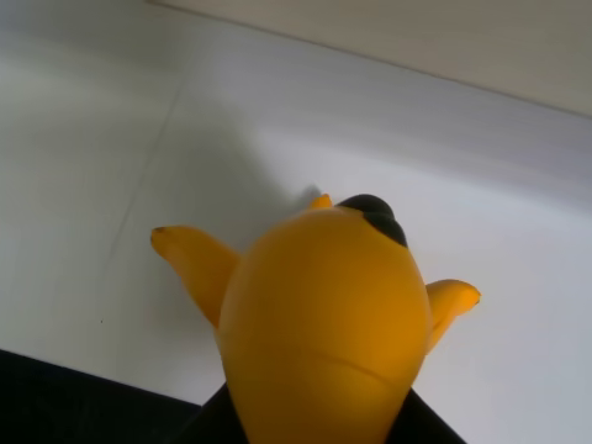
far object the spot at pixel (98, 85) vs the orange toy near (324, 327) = spot at pixel (98, 85)
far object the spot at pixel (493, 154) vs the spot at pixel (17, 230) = spot at pixel (493, 154)
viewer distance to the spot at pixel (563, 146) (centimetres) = 20.9
